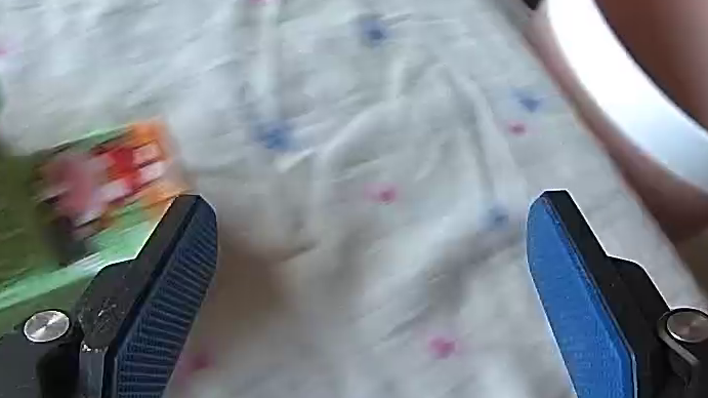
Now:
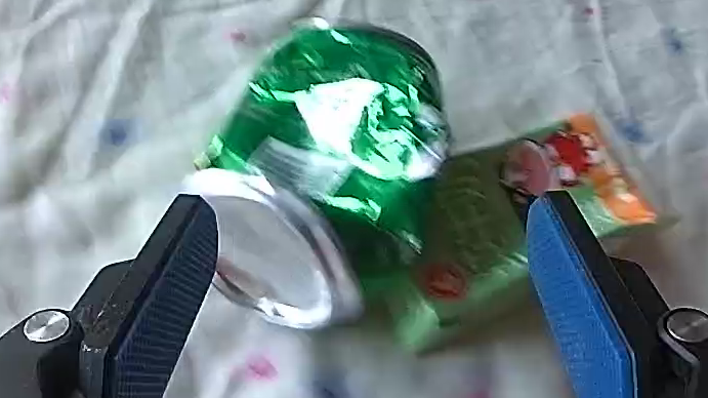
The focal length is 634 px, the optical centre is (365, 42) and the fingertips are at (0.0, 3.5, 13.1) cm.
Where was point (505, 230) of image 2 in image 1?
[34, 247]
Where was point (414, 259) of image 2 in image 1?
out of view
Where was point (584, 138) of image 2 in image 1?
[143, 151]
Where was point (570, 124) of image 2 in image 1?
[133, 132]
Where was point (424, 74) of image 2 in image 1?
out of view
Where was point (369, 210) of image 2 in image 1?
out of view
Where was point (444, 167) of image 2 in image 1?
out of view
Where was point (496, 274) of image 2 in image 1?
[0, 295]
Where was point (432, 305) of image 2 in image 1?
out of view
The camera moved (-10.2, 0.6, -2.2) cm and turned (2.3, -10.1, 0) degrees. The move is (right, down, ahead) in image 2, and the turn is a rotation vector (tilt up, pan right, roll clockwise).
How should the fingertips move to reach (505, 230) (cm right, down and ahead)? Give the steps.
Same point in image 1: (34, 247)
Lens distortion: too large to triangulate
Depth ≈ 17.2 cm
Right of the camera ≈ 4.0 cm
Down from the camera ≈ 5.3 cm
Offset = (right, down, depth) - fingertips = (4.0, 5.3, 17.2) - (0.0, 3.5, 13.1) = (4.0, 1.8, 4.1) cm
Is that point where the fingertips would close? no
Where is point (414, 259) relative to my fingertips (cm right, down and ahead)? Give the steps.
Same point in image 1: out of view, so can't triangulate
Depth ≈ 14.5 cm
Right of the camera ≈ 1.2 cm
Down from the camera ≈ 5.2 cm
Offset = (right, down, depth) - fingertips = (1.2, 5.2, 14.5) - (0.0, 3.5, 13.1) = (1.2, 1.7, 1.4) cm
Is that point where the fingertips would close? no
